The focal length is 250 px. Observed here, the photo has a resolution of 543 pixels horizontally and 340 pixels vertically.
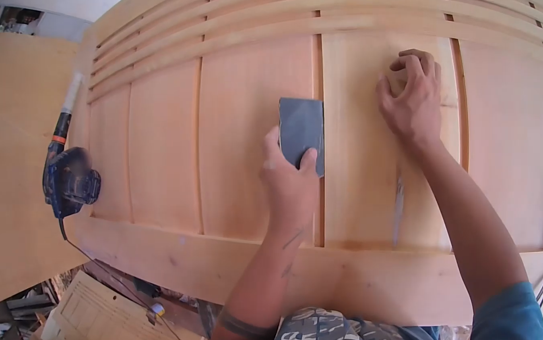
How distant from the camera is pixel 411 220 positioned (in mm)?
309

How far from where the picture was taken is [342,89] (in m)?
0.335

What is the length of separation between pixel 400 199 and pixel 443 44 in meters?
0.253

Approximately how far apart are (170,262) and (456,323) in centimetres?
55.9

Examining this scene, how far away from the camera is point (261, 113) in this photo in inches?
15.09

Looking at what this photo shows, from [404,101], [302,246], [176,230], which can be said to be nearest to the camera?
[404,101]

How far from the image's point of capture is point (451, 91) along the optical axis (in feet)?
0.913

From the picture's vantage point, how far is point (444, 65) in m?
0.278

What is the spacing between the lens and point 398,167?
31.5cm

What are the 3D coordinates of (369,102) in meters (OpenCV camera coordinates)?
(0.135, -0.098, 0.323)

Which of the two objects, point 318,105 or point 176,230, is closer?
point 318,105

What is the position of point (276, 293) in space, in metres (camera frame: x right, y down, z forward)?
(0.004, 0.156, 0.288)

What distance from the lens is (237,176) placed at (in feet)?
1.323

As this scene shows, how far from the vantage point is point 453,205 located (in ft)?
0.723

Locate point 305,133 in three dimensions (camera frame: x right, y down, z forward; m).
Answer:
(0.047, -0.050, 0.340)

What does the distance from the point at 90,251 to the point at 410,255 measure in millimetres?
829

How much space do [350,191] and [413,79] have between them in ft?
0.583

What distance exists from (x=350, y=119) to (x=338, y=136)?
0.030m

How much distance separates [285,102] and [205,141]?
16.8 centimetres

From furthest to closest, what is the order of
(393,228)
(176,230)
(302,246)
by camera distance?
(176,230), (302,246), (393,228)

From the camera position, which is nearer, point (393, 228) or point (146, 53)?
point (393, 228)

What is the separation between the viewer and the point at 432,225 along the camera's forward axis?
29.5 centimetres

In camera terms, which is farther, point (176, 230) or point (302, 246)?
point (176, 230)
